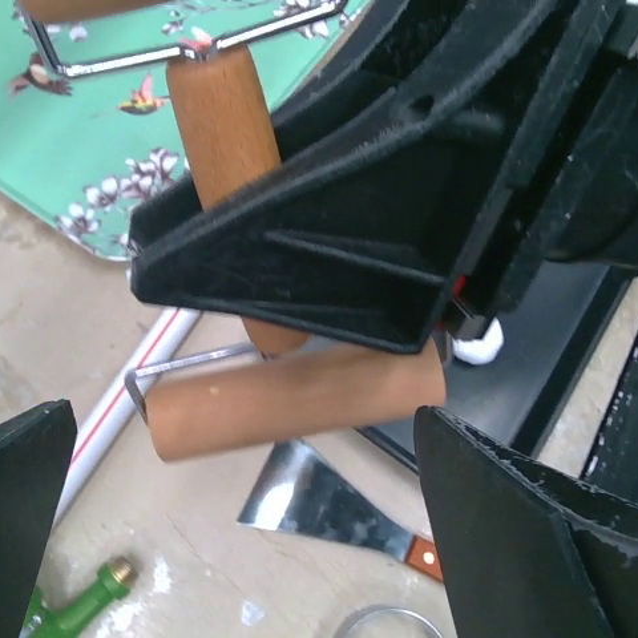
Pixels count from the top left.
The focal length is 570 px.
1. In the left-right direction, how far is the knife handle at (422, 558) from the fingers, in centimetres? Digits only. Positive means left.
-11.9
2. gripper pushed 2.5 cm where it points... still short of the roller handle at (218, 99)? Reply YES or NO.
YES
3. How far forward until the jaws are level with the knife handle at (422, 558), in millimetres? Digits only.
70
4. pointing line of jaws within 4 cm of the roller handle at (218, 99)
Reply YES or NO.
NO
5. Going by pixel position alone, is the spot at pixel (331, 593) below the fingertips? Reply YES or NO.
YES
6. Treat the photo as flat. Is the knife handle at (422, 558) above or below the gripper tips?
below
